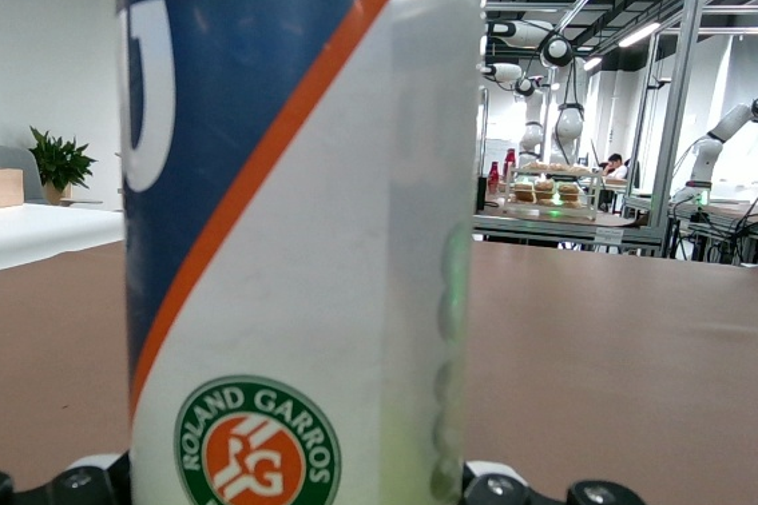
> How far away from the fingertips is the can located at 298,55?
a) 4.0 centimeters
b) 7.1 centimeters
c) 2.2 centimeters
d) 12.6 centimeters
d
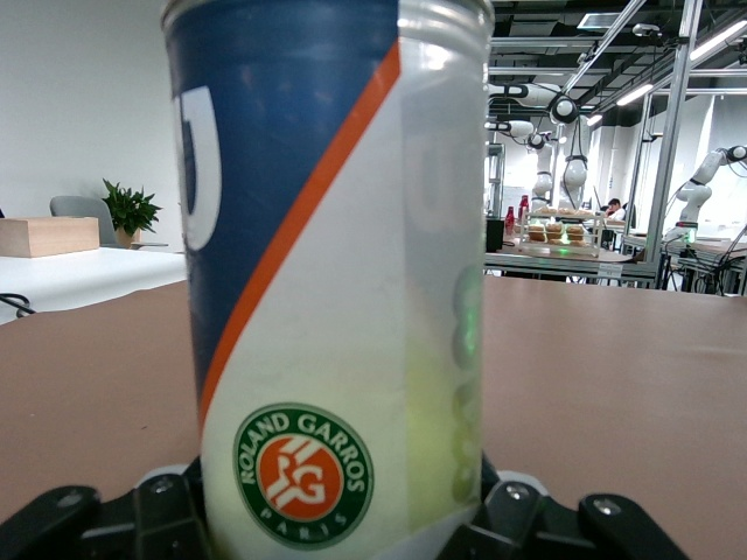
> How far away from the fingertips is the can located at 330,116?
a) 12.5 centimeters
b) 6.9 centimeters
a
